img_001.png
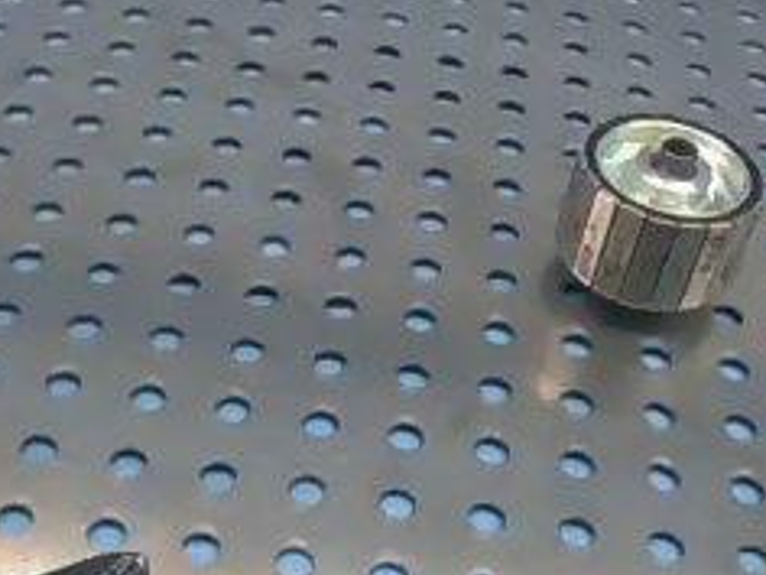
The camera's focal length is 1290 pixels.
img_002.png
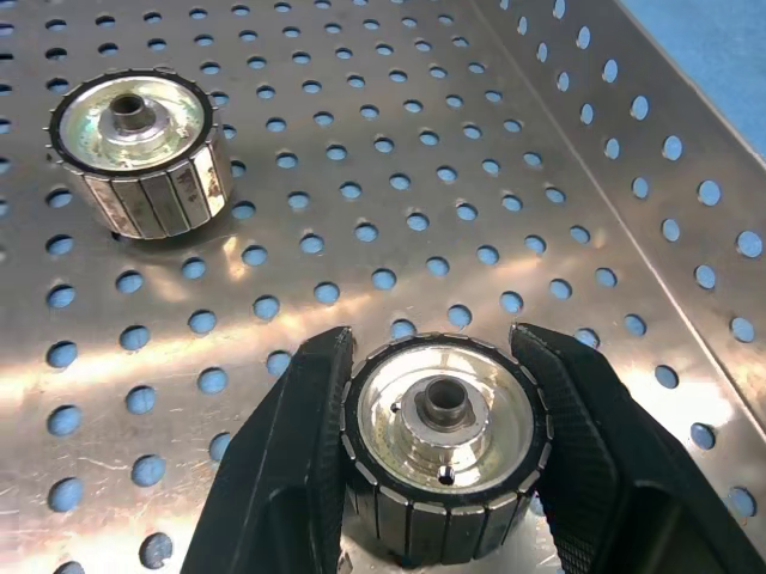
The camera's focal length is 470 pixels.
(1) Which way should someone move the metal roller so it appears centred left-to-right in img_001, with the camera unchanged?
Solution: Left
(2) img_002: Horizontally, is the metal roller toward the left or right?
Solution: Left
